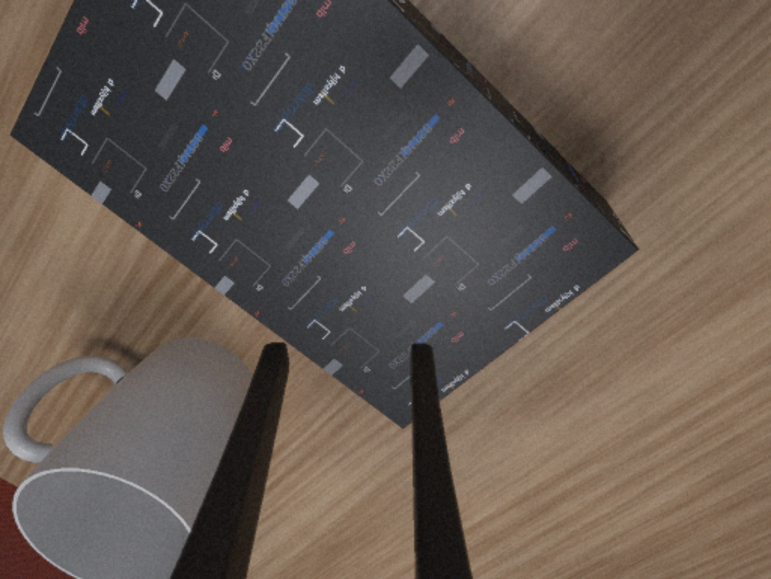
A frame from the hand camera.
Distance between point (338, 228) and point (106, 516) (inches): 9
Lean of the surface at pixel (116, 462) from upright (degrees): 1
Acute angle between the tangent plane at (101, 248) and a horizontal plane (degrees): 0
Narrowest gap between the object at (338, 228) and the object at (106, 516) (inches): 3
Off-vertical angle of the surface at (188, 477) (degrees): 1
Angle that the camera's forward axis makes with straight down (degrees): 30
